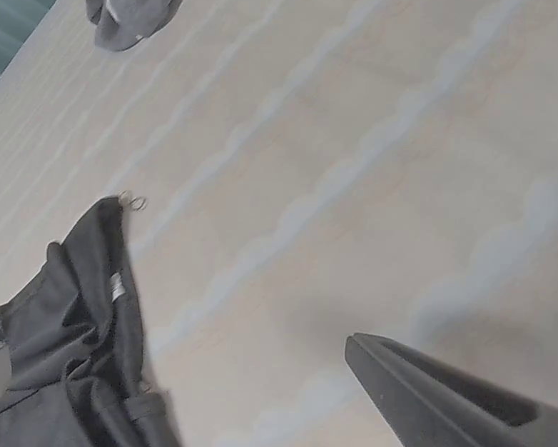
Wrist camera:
the surface at (461,234)-the surface at (87,349) closer to camera: the surface at (461,234)
true distance the surface at (87,349) to the surface at (461,234): 9 inches
Euclidean the surface at (245,440)–the surface at (11,170): 22 inches
camera range to the surface at (11,170): 19 inches
point-to-point distance the surface at (258,368)–the surface at (284,81): 7 inches
